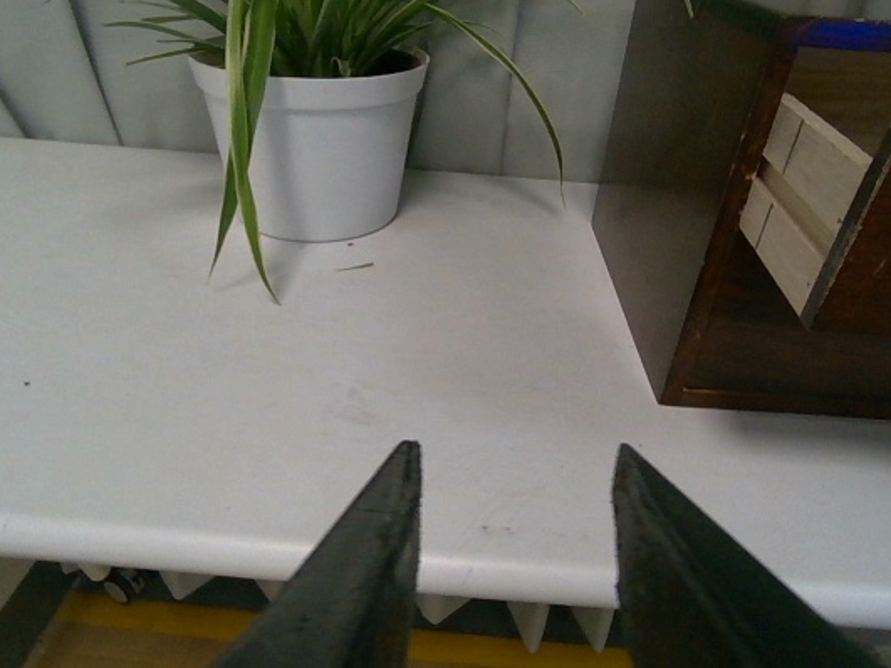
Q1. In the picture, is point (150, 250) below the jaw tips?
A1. No.

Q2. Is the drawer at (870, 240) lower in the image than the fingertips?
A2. No.

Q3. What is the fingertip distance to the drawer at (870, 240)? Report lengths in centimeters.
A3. Approximately 20.0 centimetres.

